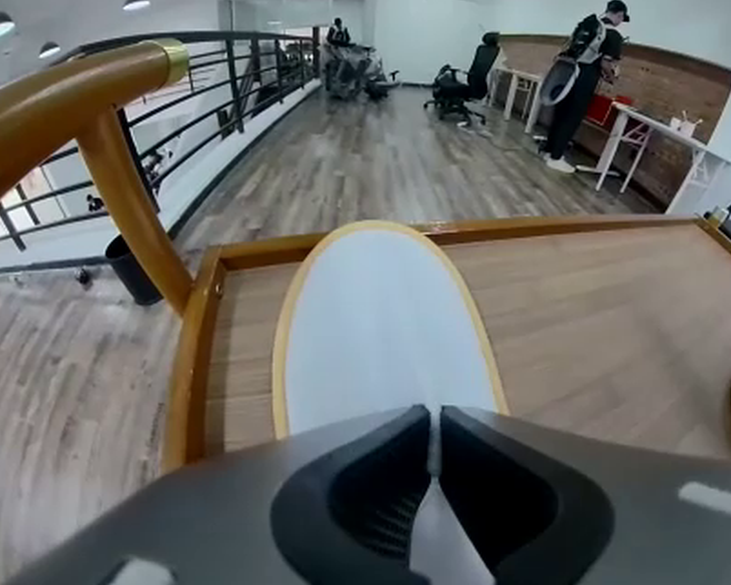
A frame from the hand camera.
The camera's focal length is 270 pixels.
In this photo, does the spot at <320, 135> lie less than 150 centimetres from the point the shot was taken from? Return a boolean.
false
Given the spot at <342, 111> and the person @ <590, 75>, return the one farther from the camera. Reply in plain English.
The spot at <342, 111> is more distant.
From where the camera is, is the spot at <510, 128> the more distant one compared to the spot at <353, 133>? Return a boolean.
true
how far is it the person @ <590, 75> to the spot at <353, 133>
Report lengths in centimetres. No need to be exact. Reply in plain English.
~220 centimetres
